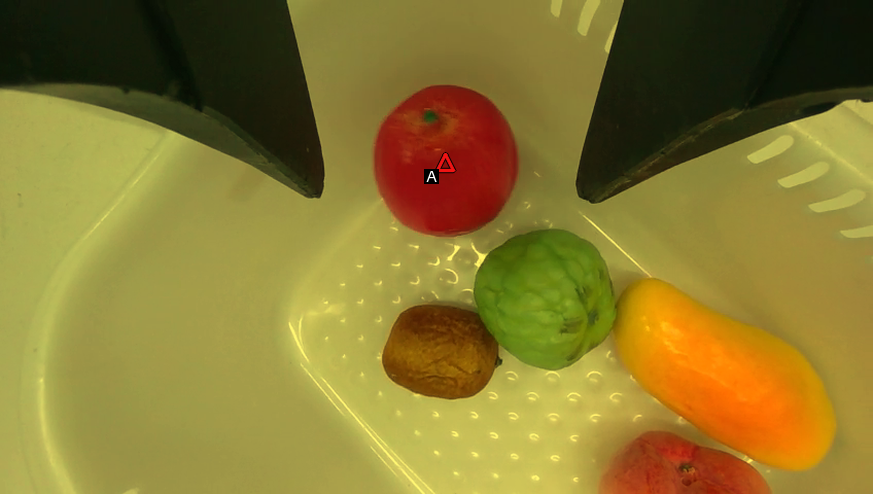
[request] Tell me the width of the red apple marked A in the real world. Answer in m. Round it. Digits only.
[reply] 0.07
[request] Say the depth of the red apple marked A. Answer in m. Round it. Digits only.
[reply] 0.20
